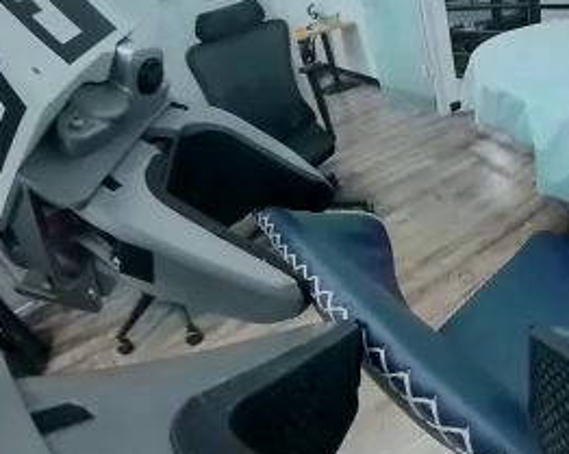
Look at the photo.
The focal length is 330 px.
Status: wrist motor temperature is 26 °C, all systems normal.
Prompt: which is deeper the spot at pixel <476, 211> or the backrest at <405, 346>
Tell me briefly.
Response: the spot at pixel <476, 211>

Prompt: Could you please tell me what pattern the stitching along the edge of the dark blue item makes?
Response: A white criss-cross pattern

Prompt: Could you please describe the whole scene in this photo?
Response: A grey gripper with black parts is next to a smooth dark blue item with a stitched edge, in a room with a wood-look floor. A black office chair stands behind it, with a small wooden table further back. On the right, something is draped with a pale teal cover.

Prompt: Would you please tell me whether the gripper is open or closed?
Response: The gripper looks partly open, with a gap between its fingertips.

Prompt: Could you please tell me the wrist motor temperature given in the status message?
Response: 26 °C

